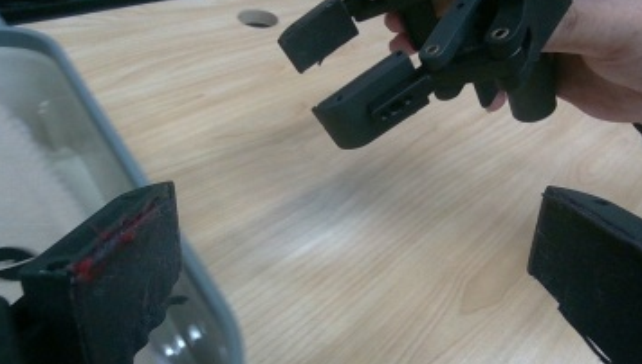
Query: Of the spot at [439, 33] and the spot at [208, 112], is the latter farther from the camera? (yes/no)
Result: yes
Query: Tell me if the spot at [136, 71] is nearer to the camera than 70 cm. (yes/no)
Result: yes
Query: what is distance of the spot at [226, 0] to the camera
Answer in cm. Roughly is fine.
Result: 51
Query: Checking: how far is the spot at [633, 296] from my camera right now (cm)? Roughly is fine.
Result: 7
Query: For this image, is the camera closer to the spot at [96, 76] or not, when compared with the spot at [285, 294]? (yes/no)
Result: no
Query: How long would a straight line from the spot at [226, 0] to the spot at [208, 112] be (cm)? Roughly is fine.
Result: 23
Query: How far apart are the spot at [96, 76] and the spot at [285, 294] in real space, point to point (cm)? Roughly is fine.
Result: 28
